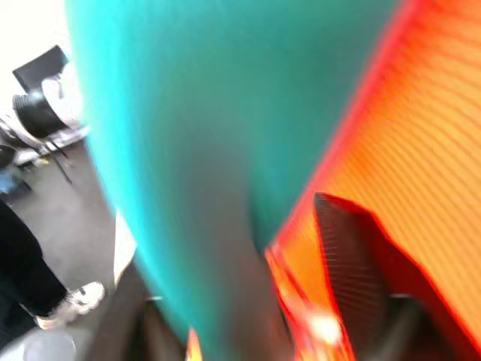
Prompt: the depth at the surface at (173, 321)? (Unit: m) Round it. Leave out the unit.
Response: 0.07

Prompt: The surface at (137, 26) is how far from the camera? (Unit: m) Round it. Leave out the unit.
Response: 0.06

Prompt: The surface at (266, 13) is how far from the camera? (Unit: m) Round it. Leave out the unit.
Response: 0.08

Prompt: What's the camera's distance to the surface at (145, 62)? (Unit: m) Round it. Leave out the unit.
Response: 0.07

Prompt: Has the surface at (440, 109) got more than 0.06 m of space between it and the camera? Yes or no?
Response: yes

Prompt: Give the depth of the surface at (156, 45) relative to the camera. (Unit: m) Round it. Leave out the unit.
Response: 0.07

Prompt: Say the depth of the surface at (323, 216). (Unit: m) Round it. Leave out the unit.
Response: 0.09

